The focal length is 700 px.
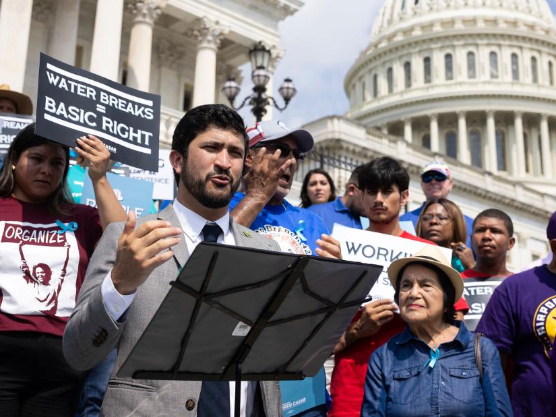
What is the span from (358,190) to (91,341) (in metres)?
4.04

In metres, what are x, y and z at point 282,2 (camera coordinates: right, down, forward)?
(0.20, -8.73, 29.64)

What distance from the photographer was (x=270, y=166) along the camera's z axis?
4317mm

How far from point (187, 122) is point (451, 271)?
6.00ft

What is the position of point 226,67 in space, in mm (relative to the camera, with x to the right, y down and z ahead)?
(-2313, -6366, 31692)

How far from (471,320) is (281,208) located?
1878 millimetres

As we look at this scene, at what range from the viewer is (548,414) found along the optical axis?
13.9ft

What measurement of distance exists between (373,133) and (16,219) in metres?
34.4

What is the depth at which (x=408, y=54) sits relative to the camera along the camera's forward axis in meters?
75.3

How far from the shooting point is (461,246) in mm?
6578

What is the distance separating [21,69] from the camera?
21.7m

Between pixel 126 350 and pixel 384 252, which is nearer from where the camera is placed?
pixel 126 350

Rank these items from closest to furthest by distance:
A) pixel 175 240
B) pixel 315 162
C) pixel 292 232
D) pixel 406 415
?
pixel 175 240, pixel 406 415, pixel 292 232, pixel 315 162

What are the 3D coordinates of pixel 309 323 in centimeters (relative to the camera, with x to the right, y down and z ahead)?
(13, 47, 284)

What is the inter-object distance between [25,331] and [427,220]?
160 inches

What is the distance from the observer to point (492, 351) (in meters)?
3.95

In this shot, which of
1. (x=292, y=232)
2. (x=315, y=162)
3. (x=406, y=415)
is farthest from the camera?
(x=315, y=162)

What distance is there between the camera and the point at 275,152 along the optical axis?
4329 millimetres

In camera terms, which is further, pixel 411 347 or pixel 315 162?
pixel 315 162

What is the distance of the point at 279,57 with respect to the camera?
1160 inches

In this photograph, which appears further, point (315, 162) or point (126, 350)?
point (315, 162)

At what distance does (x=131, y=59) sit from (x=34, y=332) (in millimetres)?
23112

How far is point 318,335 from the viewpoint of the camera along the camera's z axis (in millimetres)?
2920
